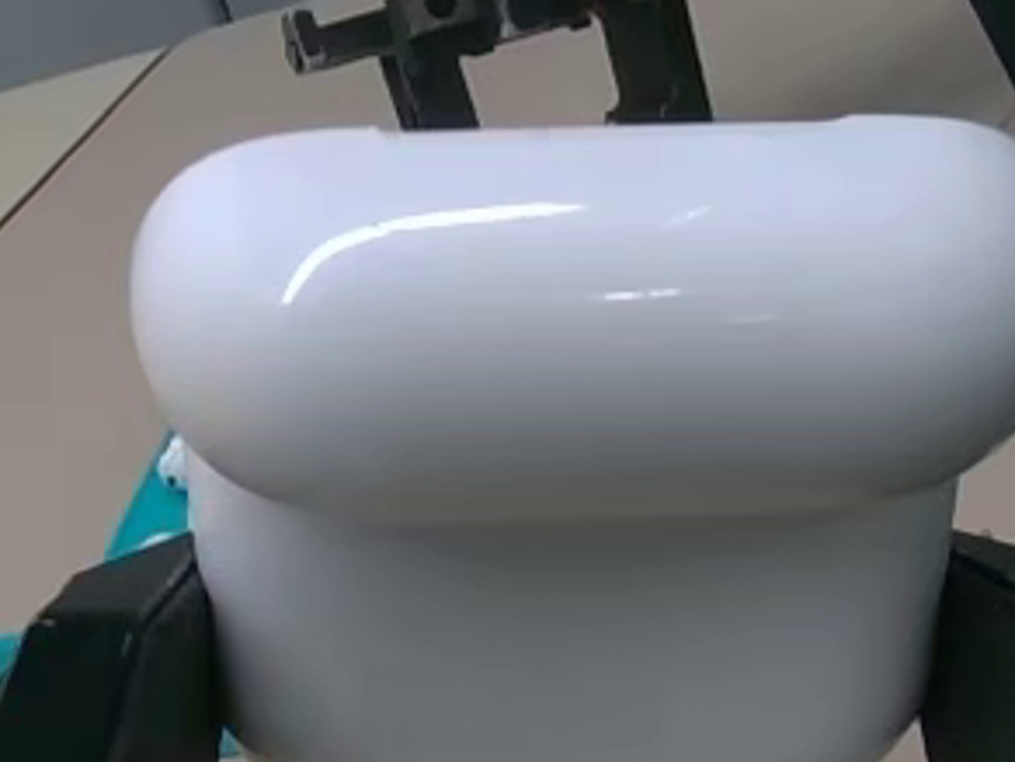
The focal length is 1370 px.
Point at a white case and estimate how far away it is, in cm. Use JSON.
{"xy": [606, 485], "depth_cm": 7.2}
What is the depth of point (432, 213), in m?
0.07
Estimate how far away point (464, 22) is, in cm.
25.3
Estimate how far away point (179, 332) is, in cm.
7.2
